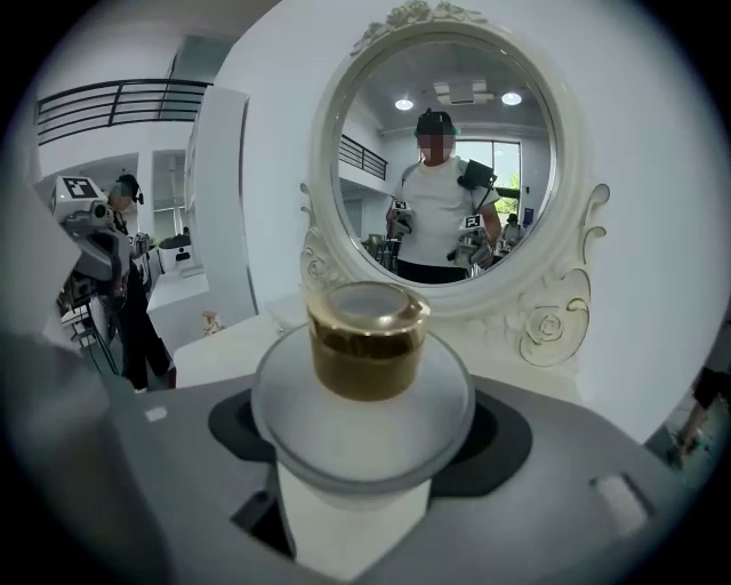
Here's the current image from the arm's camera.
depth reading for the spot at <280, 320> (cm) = 41.4
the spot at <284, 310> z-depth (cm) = 44.3
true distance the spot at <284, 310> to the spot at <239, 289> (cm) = 74.7
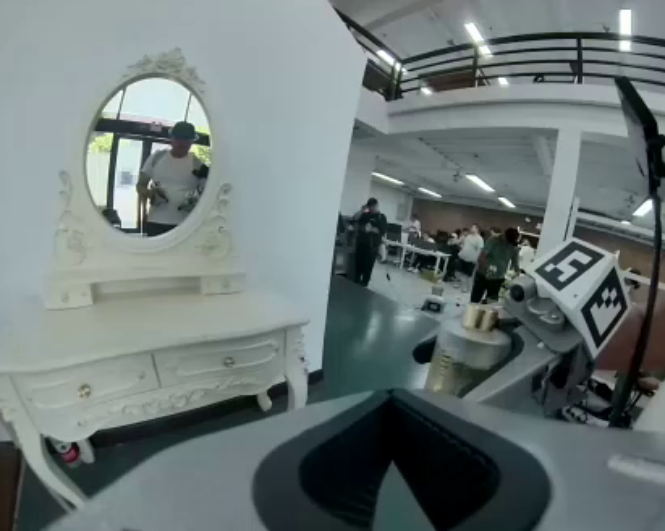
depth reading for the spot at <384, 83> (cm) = 282.3
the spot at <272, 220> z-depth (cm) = 116.2
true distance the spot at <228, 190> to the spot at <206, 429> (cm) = 123.8
